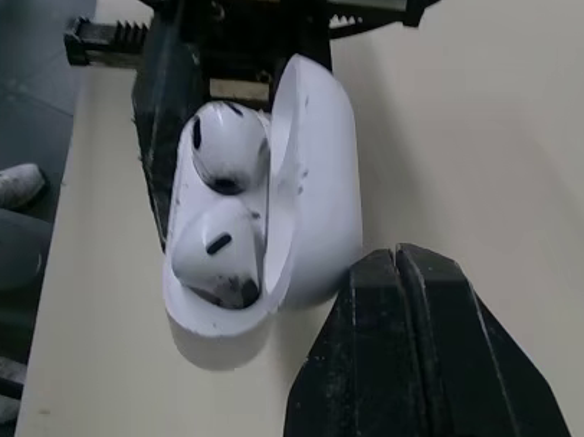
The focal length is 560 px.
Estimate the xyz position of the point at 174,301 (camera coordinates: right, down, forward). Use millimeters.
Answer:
(-19, 13, 93)

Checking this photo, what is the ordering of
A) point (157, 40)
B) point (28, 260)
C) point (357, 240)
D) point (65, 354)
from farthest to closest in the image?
point (28, 260), point (65, 354), point (157, 40), point (357, 240)

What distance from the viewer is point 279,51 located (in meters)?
0.159

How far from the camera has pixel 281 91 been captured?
0.367 ft

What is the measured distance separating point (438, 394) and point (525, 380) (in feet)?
0.039

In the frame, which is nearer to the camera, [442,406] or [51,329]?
[442,406]

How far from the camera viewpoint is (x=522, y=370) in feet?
0.213

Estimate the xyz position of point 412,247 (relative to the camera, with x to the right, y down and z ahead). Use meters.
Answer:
(0.020, 0.005, 0.090)

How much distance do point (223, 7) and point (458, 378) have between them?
0.412 ft

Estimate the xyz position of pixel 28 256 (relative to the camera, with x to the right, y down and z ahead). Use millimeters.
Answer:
(-178, 26, 400)

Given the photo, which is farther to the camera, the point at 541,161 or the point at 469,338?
the point at 541,161

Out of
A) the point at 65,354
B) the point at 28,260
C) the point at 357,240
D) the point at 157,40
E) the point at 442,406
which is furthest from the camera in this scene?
the point at 28,260

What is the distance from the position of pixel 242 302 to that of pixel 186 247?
0.012 metres

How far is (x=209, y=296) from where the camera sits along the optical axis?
0.091 metres

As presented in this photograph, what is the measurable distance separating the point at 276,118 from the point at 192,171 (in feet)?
0.066

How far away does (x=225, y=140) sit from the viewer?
0.094 m

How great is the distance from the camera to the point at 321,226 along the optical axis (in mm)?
90

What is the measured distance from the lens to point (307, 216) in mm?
90

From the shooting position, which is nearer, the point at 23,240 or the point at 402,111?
the point at 402,111

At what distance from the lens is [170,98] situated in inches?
5.39

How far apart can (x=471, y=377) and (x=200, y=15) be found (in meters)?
0.126

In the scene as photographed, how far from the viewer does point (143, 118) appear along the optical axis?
13.4 cm

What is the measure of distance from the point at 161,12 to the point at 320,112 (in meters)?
0.074
